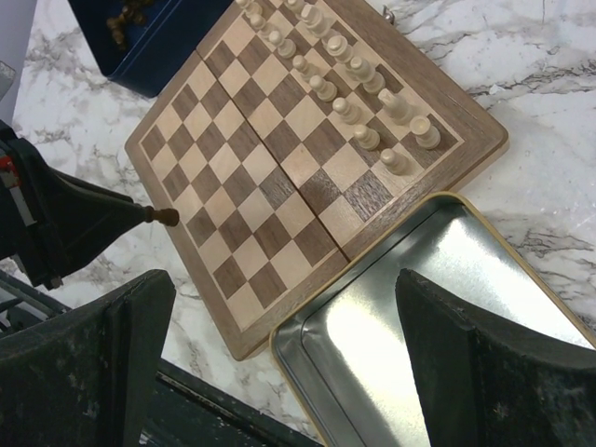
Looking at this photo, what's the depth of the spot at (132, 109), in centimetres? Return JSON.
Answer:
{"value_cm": 51.1}
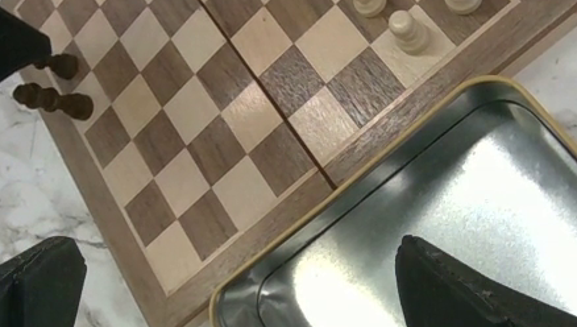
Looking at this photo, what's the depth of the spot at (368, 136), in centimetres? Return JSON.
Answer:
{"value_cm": 28.8}
